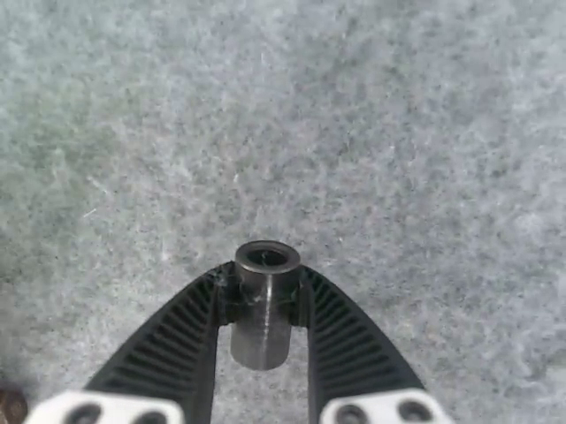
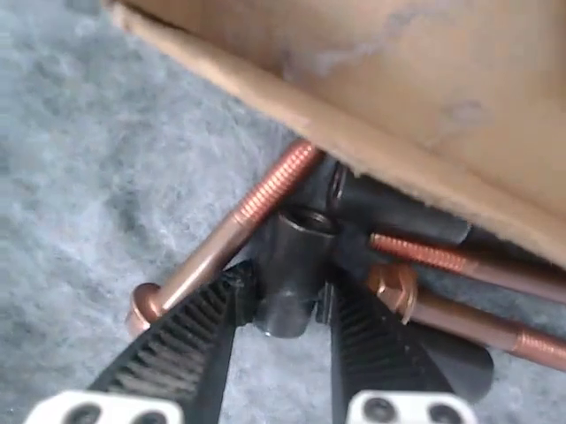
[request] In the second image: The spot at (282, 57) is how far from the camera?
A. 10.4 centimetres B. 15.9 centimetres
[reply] A. 10.4 centimetres
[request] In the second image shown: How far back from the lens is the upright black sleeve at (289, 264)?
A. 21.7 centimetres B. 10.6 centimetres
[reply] B. 10.6 centimetres
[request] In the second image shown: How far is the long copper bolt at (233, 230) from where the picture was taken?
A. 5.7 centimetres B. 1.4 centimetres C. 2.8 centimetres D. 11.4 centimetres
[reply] D. 11.4 centimetres
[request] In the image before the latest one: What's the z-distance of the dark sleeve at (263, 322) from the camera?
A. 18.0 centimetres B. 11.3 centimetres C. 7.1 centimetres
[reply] B. 11.3 centimetres
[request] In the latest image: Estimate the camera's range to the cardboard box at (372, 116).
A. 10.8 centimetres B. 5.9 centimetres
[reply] A. 10.8 centimetres
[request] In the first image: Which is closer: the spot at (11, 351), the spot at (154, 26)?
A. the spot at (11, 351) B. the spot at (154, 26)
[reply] B. the spot at (154, 26)
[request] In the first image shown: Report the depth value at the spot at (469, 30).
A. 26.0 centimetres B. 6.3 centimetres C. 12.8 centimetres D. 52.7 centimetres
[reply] C. 12.8 centimetres
